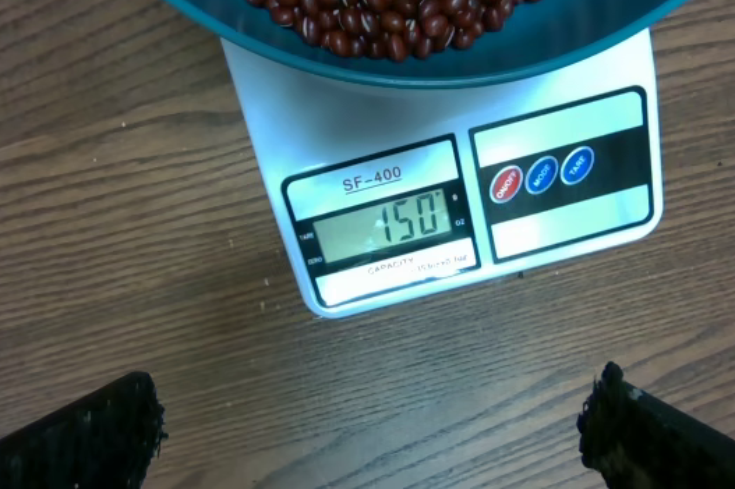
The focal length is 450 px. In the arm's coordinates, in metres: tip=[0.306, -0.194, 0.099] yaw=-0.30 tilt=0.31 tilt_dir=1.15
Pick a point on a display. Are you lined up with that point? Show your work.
Display: pixel (381, 229)
Going straight down, the gripper lands at: (371, 287)
Offset right in the image ≈ 0.004 m
Offset up in the image ≈ 0.025 m
Image right, in the arm's axes = (cos(yaw), sin(yaw)) = (cos(-0.30), sin(-0.30)) = (0.955, -0.296)
Image up, in the arm's axes = (-sin(yaw), cos(yaw)) = (0.296, 0.955)
Move = offset right * image right + offset up * image up = 0.004 * (0.955, -0.296) + 0.025 * (0.296, 0.955) = (0.011, 0.023) m
Goal = tip + move = (0.306, -0.194) + (0.011, 0.023) = (0.317, -0.171) m
Distance to move = sqrt(0.011^2 + 0.023^2) = 0.025 m
Lined up (within 0.02 m)? 0.025 >= 0.02, so no
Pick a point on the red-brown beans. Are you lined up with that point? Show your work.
Red-brown beans: pixel (381, 9)
Going straight down, the gripper lands at: (371, 287)
Offset right in the image ≈ 0.001 m
Offset up in the image ≈ 0.094 m
Image right, in the arm's axes = (cos(yaw), sin(yaw)) = (cos(-0.30), sin(-0.30)) = (0.955, -0.296)
Image up, in the arm's axes = (-sin(yaw), cos(yaw)) = (0.296, 0.955)
Move = offset right * image right + offset up * image up = 0.001 * (0.955, -0.296) + 0.094 * (0.296, 0.955) = (0.029, 0.089) m
Goal = tip + move = (0.306, -0.194) + (0.029, 0.089) = (0.335, -0.105) m
Distance to move = sqrt(0.029^2 + 0.089^2) = 0.094 m
Lined up (within 0.02 m)? 0.094 >= 0.02, so no
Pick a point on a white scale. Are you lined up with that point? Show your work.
White scale: pixel (562, 230)
Going straight down, the gripper lands at: (371, 287)
Offset right in the image ≈ 0.078 m
Offset up in the image ≈ 0.025 m
Image right, in the arm's axes = (cos(yaw), sin(yaw)) = (cos(-0.30), sin(-0.30)) = (0.955, -0.296)
Image up, in the arm's axes = (-sin(yaw), cos(yaw)) = (0.296, 0.955)
Move = offset right * image right + offset up * image up = 0.078 * (0.955, -0.296) + 0.025 * (0.296, 0.955) = (0.082, 0.001) m
Goal = tip + move = (0.306, -0.194) + (0.082, 0.001) = (0.388, -0.193) m
Distance to move = sqrt(0.082^2 + 0.001^2) = 0.082 m
Lined up (within 0.02 m)? 0.082 >= 0.02, so no
